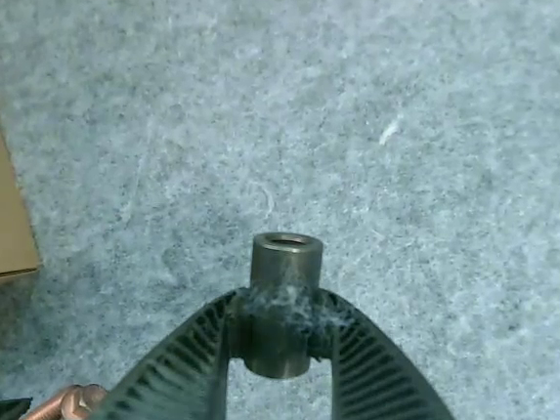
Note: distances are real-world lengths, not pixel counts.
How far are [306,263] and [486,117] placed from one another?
99 mm

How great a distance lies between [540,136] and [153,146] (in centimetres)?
15.1

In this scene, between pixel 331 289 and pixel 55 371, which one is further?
pixel 55 371

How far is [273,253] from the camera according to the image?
108 mm

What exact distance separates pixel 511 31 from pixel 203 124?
0.404 ft

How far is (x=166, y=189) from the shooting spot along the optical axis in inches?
7.40

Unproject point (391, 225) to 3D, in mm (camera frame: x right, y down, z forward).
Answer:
(43, 6, 167)

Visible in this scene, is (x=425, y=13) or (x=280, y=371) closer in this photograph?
(x=280, y=371)

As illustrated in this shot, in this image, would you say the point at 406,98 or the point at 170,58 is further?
the point at 170,58

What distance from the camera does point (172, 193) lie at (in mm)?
187

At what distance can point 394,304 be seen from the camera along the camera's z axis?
0.544ft

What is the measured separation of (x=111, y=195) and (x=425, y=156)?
13.1cm

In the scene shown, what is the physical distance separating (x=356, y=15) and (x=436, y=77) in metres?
0.040

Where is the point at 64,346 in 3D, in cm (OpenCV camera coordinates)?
(-9.3, 5.9, 19.6)

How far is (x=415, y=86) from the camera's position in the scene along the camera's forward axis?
16.7 centimetres

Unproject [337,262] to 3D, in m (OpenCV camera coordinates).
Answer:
(0.023, 0.020, 0.171)

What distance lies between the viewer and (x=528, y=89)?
158 millimetres

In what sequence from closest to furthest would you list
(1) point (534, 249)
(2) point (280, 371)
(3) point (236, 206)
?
(2) point (280, 371) < (1) point (534, 249) < (3) point (236, 206)

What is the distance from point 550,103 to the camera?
0.156 meters

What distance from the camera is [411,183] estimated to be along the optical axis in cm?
16.6

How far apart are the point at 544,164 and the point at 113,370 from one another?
190 mm

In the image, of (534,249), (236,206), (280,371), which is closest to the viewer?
(280,371)

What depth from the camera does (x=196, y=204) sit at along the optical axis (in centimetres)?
18.5
